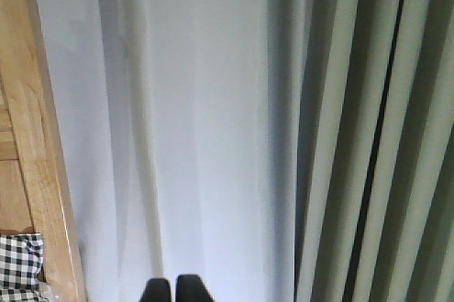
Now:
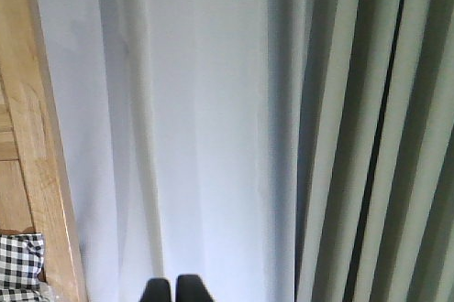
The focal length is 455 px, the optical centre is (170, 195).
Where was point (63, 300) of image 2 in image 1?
[63, 300]
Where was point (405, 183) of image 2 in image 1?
[405, 182]
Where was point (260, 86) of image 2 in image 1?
[260, 85]
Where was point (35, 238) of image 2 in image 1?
[34, 238]
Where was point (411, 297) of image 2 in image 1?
[411, 297]
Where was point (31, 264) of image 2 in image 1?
[31, 263]
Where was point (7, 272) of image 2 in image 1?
[7, 272]
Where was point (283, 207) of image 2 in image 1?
[283, 206]
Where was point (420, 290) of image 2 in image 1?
[420, 289]
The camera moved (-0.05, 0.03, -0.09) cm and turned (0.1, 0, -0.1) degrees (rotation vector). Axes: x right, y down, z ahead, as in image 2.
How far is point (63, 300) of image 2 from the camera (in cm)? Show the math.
Match in image 1: (63, 300)
Lens distortion: small
Without the rotation = (63, 300) rotated by (-0.1, 0, 0.1) degrees = (63, 301)
Parallax in y = 301 - 300 = 1 px, too small to triangulate
Depth by eye ~ 94.4 cm
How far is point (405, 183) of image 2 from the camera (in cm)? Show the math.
Match in image 1: (405, 182)
Lens distortion: small
Without the rotation = (405, 182) rotated by (-0.1, 0, 0.1) degrees = (405, 183)
Parallax in x = 405 - 405 = 0 px, too small to triangulate
Depth by eye ~ 107.4 cm
